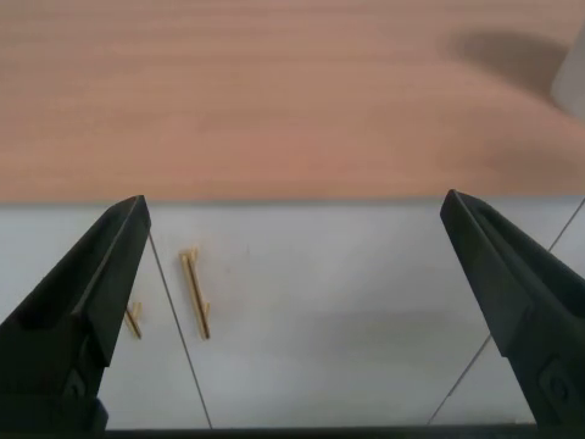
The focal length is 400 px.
- How far away does the surface at 311,407 sit from the point where this was shot?
- Roughly 0.744 m
- distance from the surface at 360,96 to the surface at 100,123?
- Roughly 0.270 m
- I'm checking: the surface at 235,35 further than 0.3 m from the camera?
- Yep
- How far is the surface at 100,123 from where the picture was taken?
- Roughly 0.377 m
- Please compute the straight-line distance between the surface at 155,107 and the surface at 28,233.
- Roughly 0.172 m
